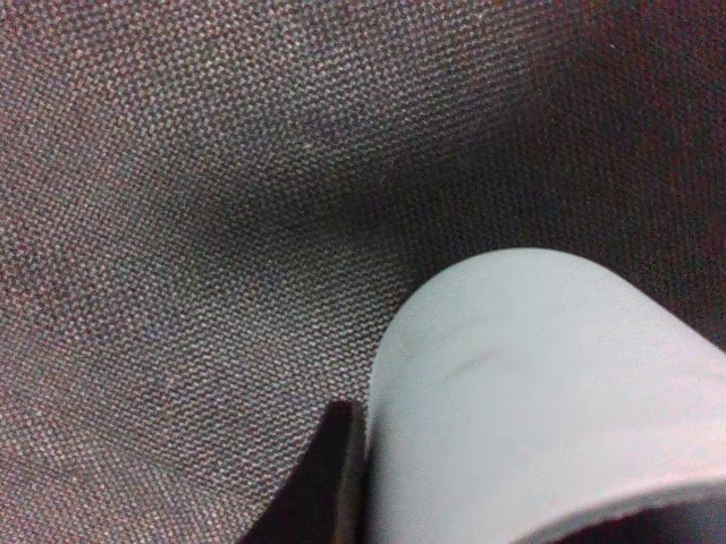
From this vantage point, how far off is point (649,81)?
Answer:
~15.5 cm
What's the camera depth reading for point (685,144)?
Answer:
~16.0 cm
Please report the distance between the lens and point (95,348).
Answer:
~16.0 cm
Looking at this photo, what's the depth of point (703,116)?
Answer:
~15.8 cm
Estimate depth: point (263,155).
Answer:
~15.2 cm
